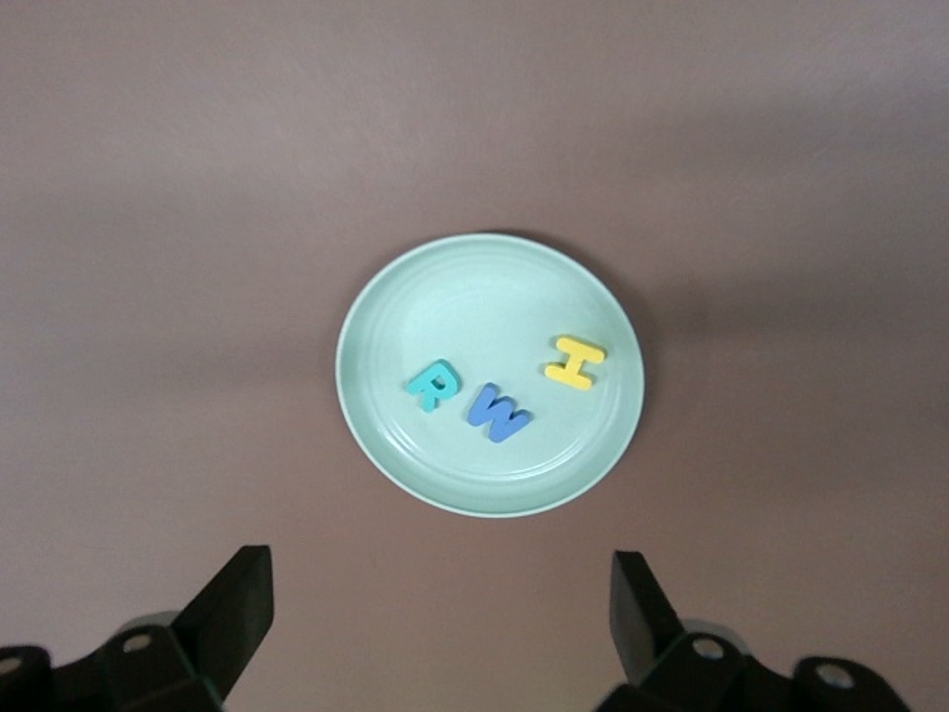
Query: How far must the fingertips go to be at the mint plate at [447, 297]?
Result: Around 23.7 centimetres
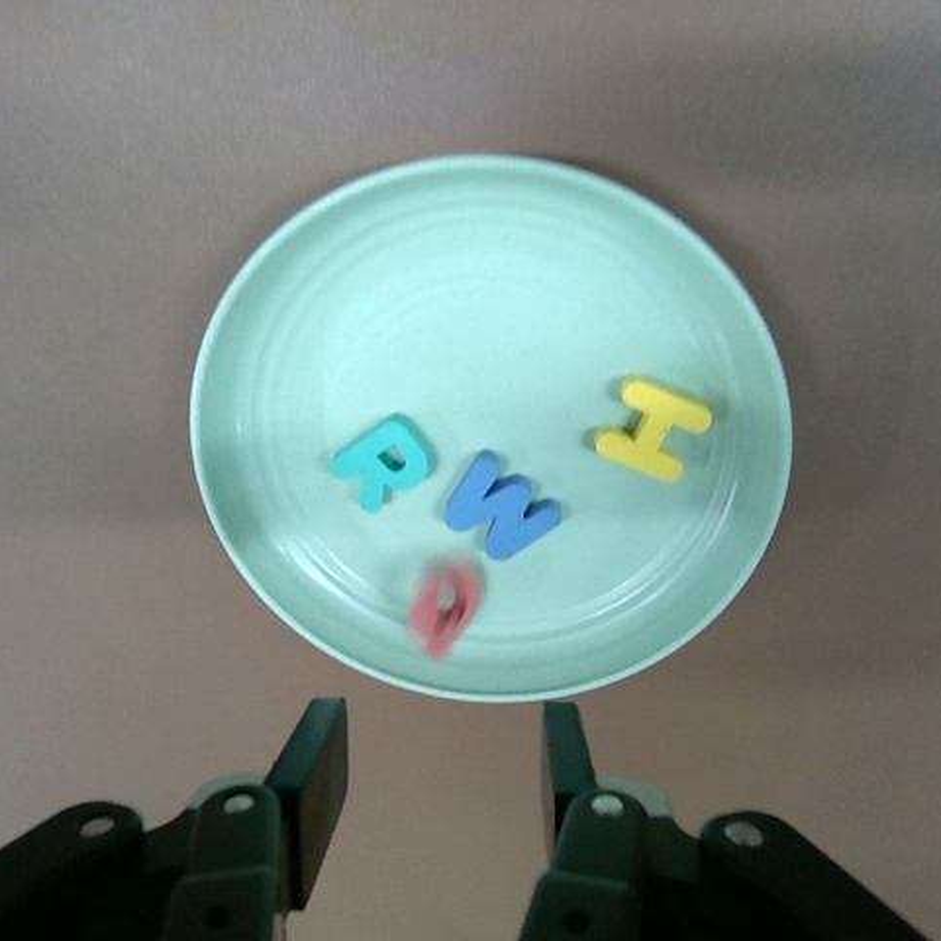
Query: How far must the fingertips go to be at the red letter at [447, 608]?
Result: Around 13.8 centimetres
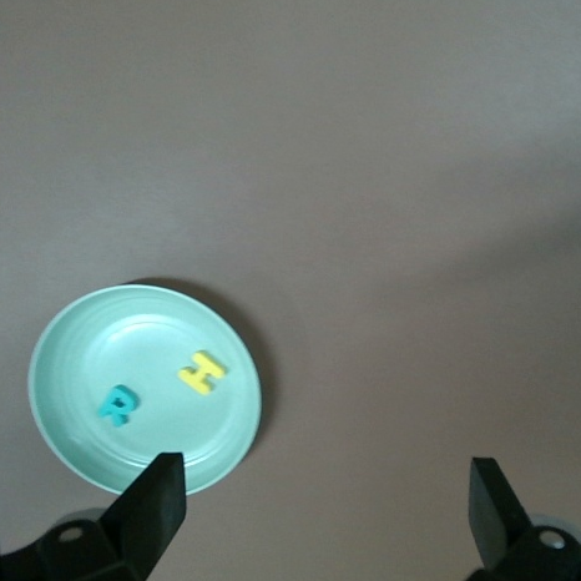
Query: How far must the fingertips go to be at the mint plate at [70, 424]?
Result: Around 37.7 centimetres
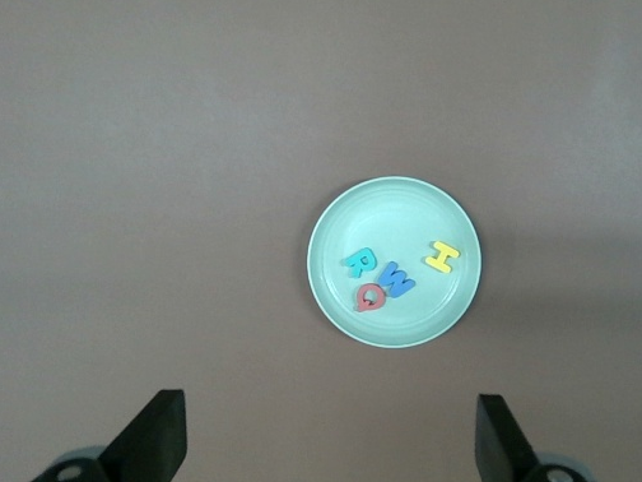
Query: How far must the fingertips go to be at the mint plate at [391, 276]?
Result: Around 42.7 centimetres
